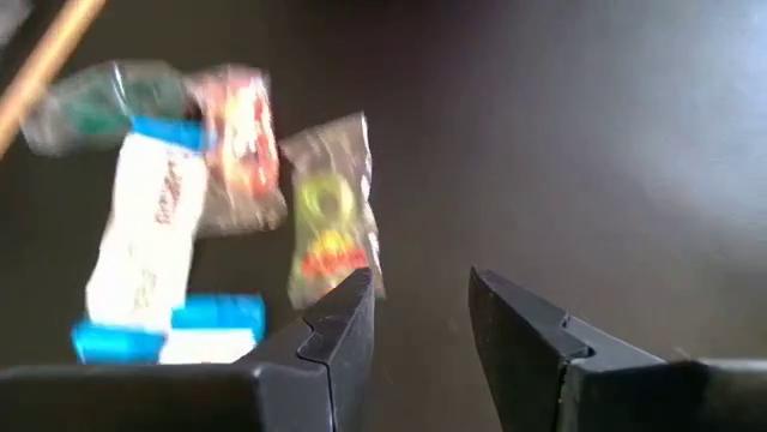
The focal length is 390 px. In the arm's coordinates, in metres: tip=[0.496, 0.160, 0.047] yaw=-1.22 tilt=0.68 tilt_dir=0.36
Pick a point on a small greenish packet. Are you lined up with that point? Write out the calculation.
Small greenish packet: at (326, 216)
Spot straight below the gripper: (418, 301)
Gap right in the picture ~ -0.037 m
Gap up in the picture ~ 0.033 m
Picture right, in the arm's axes = (cos(yaw), sin(yaw)) = (cos(-1.22), sin(-1.22)) = (0.344, -0.939)
Picture up, in the arm's axes = (-sin(yaw), cos(yaw)) = (0.939, 0.344)
Move = gap right * picture right + gap up * picture up = -0.037 * (0.344, -0.939) + 0.033 * (0.939, 0.344) = (0.018, 0.046) m
New position = tip + move = (0.496, 0.160) + (0.018, 0.046) = (0.514, 0.206) m
Distance to move = sqrt(0.018**2 + 0.046**2) = 0.049 m
Lined up (within 0.02 m)? 0.049 >= 0.02, so no
